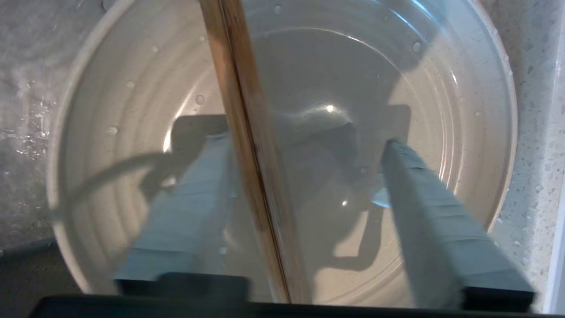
<question>Let me know the depth of the spot at column 61, row 43. A rough figure will do.</question>
<answer>about 29 centimeters</answer>
<question>Not the pixel distance, the real one: how far is the spot at column 39, row 50 from the spot at column 20, row 18? A rough figure will do.</question>
<answer>about 3 centimeters</answer>
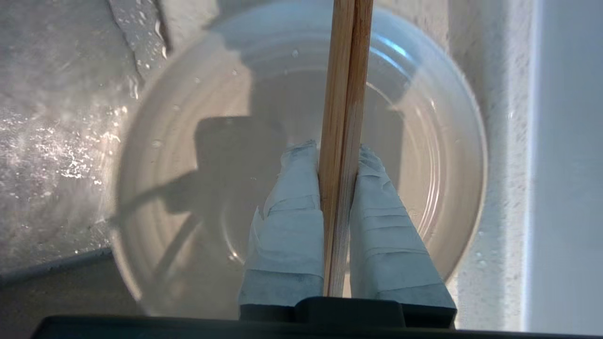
<question>Let me know the depth of the spot at column 104, row 119. A rough figure will do.</question>
<answer>about 34 centimeters</answer>
<question>Not the pixel distance, the real one: how far is the spot at column 113, row 76 from the spot at column 49, row 245? A rough figure will do.</question>
<answer>about 21 centimeters</answer>
